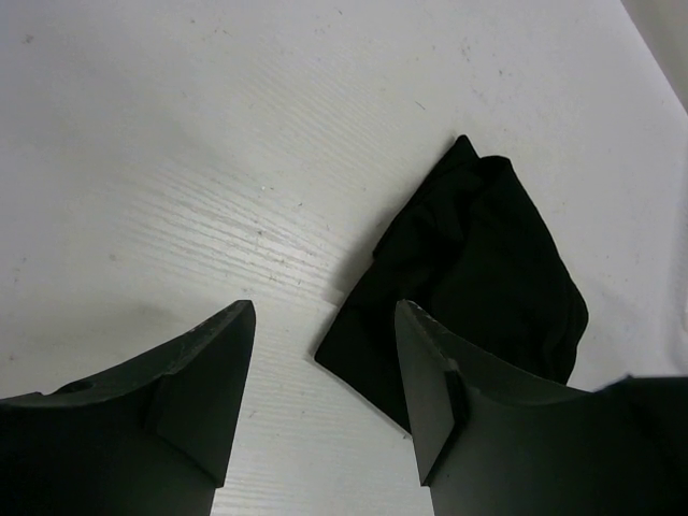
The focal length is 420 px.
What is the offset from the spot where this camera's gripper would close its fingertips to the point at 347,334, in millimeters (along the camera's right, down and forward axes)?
(11, 23, 87)

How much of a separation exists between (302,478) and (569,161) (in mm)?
353

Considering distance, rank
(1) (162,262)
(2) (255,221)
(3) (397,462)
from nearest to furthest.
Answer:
(1) (162,262), (2) (255,221), (3) (397,462)

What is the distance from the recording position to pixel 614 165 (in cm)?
43.8

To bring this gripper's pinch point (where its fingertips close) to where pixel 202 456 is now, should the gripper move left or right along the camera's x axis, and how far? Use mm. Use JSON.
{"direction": "left", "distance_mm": 26}

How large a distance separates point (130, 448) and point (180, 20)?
0.190 m

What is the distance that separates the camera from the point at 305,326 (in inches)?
8.95

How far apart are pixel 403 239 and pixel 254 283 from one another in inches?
3.84

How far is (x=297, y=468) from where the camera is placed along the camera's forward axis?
225 mm

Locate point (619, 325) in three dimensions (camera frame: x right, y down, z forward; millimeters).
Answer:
(308, 66, 450)

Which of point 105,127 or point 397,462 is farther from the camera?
point 397,462

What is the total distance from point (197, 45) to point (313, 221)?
101mm

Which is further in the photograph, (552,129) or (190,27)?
(552,129)

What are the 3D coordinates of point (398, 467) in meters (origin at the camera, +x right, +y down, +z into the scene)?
(0.040, 0.130, 0.268)

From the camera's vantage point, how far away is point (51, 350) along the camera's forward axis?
162 mm

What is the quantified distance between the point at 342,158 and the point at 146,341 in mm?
140

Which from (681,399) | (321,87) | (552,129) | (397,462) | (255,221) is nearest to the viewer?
(681,399)

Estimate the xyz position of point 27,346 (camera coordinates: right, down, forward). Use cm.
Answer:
(-11.8, 3.1, 15.8)

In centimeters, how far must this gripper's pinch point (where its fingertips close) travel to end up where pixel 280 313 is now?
7.3

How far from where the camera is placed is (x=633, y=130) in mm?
466

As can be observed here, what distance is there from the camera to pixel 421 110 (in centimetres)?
27.5

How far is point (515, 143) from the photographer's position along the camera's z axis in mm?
336

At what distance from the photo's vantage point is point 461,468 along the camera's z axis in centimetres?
7.4

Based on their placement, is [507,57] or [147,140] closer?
[147,140]

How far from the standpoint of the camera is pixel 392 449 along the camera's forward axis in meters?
0.265

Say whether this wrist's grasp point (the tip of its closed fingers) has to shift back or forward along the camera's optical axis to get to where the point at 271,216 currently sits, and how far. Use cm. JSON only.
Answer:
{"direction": "forward", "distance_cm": 6.6}

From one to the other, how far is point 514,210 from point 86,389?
27.6cm
